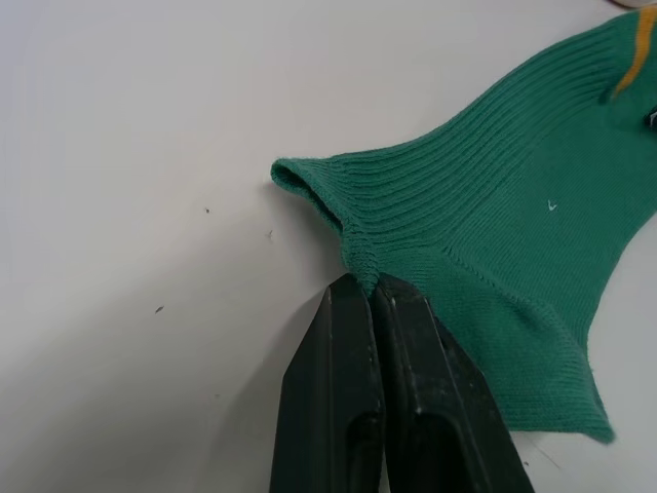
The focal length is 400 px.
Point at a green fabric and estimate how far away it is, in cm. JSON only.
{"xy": [507, 211], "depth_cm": 12.9}
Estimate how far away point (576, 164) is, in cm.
15.3
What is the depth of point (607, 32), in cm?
16.4
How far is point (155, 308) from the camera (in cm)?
9.3
